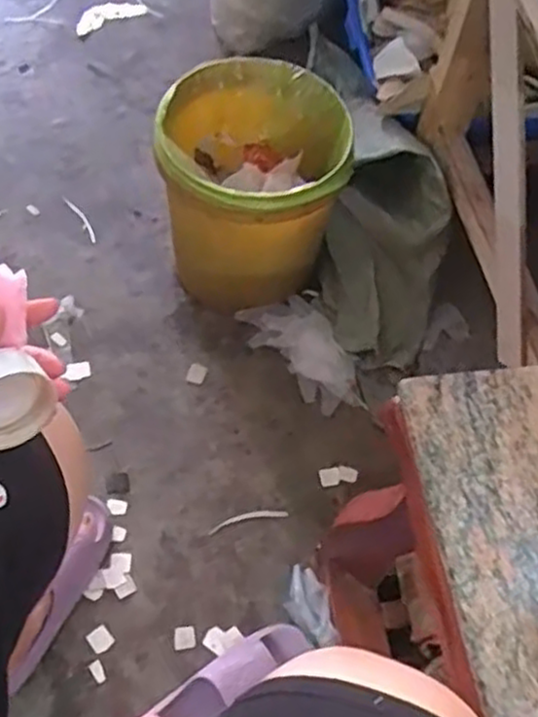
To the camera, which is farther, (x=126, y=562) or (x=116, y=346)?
(x=116, y=346)

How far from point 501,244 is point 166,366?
1.679ft

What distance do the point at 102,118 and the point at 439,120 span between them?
2.109ft

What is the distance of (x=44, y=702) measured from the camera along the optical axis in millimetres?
865

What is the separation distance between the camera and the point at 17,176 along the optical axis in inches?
50.65

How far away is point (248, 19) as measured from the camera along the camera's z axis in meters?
1.497

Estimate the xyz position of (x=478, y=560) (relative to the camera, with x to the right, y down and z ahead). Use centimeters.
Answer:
(14.9, 14.5, 53.0)

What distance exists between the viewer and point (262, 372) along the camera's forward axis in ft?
3.769

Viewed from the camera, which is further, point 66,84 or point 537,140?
point 66,84

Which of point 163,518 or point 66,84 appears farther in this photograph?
point 66,84

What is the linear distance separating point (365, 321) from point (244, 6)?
0.781 m

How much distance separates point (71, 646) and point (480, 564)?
0.584 meters

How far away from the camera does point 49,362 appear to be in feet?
1.620

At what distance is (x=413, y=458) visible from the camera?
1.866 feet

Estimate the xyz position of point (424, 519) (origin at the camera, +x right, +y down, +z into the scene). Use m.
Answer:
(0.116, 0.120, 0.554)

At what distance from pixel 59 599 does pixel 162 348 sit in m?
0.411

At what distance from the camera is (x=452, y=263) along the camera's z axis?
1.158 meters

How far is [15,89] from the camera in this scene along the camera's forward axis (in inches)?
56.43

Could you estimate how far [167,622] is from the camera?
0.934 meters

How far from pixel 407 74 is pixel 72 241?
0.619m

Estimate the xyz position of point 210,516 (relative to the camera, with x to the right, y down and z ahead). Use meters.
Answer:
(-0.081, 0.217, 1.007)

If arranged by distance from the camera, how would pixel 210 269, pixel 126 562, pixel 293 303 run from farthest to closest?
1. pixel 293 303
2. pixel 210 269
3. pixel 126 562

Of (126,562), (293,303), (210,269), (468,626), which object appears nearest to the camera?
(468,626)
